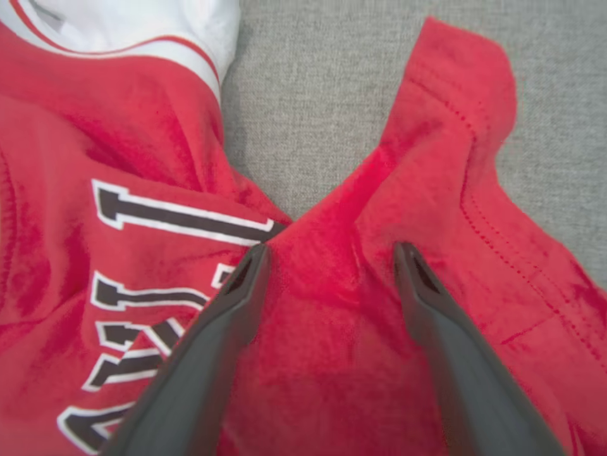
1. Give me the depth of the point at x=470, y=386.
roughly 61 millimetres
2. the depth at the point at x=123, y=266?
roughly 101 millimetres
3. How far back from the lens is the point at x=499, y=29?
roughly 116 millimetres
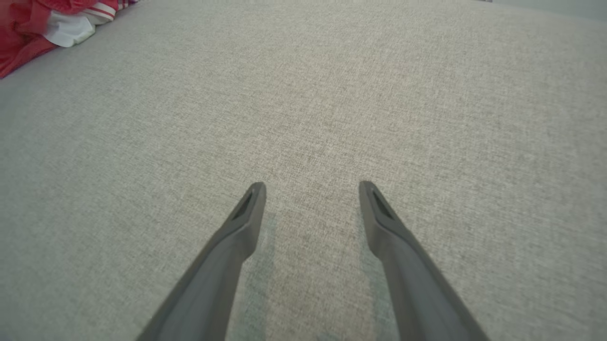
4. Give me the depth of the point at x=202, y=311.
roughly 58 millimetres
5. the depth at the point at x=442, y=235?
roughly 107 millimetres
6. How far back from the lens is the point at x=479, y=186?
roughly 117 millimetres
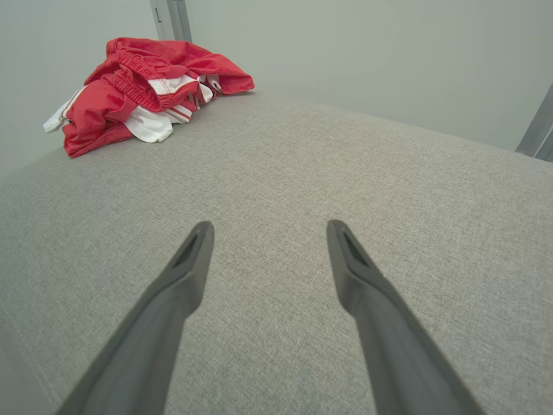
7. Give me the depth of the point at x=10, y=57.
roughly 538 millimetres
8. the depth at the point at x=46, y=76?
roughly 607 millimetres
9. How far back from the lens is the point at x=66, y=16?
roughly 602 millimetres
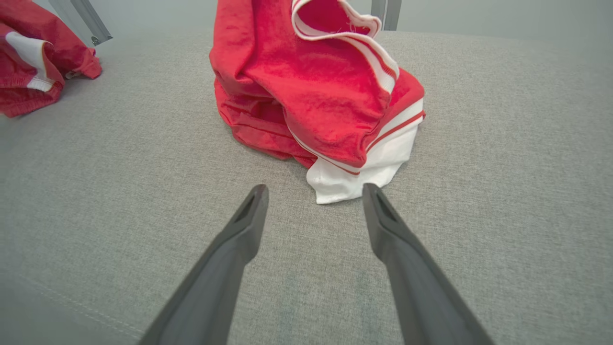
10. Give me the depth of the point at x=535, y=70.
roughly 279 millimetres
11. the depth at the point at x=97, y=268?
roughly 193 millimetres
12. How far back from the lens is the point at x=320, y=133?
roughly 153 millimetres
